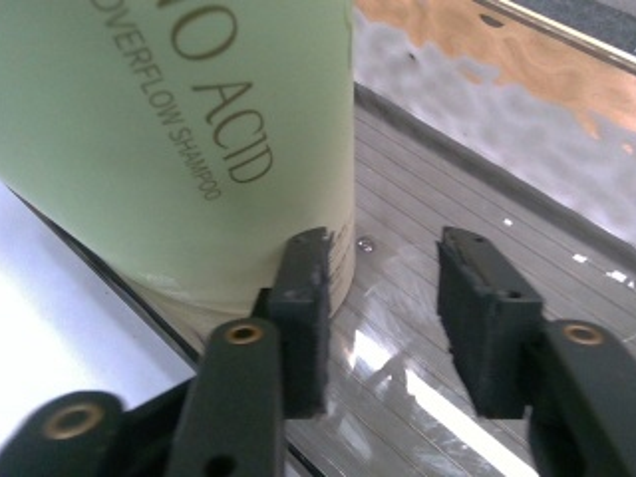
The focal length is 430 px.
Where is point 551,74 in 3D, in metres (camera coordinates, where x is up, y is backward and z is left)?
(0.059, -0.150, -0.084)

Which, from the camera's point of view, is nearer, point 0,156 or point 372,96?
point 0,156

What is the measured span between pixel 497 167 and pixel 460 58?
56 mm

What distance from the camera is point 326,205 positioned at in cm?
8.3

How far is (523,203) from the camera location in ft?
0.632

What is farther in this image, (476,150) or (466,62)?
(476,150)

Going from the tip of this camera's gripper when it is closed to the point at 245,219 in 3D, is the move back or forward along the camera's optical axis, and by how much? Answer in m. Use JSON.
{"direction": "back", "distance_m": 0.027}

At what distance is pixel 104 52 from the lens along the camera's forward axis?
0.049 metres

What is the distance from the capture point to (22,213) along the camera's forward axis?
21.7 cm

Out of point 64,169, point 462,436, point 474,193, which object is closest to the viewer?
point 64,169

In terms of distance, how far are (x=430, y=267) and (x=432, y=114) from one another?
8.0cm

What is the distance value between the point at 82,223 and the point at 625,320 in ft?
0.625

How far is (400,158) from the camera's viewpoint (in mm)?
210

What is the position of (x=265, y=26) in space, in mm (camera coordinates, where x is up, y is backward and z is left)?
(27, -55, 7)

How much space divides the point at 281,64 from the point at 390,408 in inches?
5.35

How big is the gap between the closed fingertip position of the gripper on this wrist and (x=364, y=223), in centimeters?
8.6

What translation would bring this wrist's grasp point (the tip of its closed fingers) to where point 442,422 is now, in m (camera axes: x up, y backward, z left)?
(-0.061, -0.044, -0.029)

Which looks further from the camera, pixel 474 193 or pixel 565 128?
pixel 474 193

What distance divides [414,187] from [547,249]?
0.065 metres

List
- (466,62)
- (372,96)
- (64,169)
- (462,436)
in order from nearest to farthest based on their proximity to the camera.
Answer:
1. (64,169)
2. (462,436)
3. (466,62)
4. (372,96)

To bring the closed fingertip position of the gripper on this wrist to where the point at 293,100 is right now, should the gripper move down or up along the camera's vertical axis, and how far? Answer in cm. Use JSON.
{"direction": "up", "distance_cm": 2.8}

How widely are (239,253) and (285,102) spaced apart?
0.028 m

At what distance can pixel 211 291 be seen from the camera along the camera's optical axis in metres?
0.096

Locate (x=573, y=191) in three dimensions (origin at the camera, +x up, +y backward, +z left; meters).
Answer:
(0.021, -0.183, -0.113)

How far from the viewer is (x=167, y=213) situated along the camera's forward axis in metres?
0.076

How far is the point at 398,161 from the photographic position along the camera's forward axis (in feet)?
0.687

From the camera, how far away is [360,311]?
178 mm
